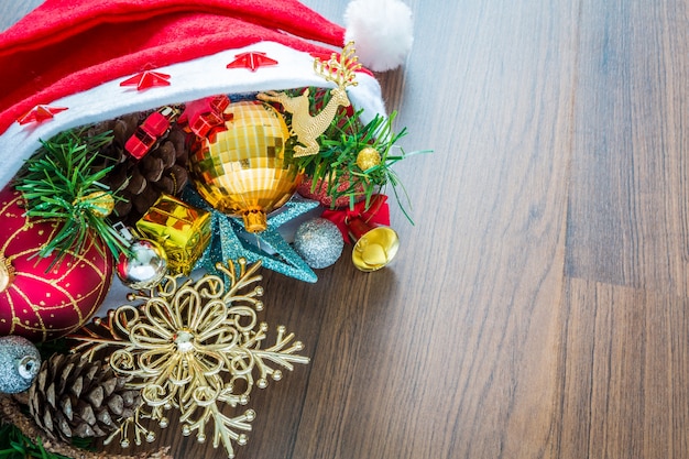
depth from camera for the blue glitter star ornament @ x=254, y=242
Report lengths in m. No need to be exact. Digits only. 0.59
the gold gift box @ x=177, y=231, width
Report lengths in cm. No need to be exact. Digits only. 3
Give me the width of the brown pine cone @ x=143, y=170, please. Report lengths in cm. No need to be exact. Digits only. 5
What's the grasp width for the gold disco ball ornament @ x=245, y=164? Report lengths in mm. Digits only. 59
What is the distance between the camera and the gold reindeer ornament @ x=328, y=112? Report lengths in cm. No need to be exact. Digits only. 52
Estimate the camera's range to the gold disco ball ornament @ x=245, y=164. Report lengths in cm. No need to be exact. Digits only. 53
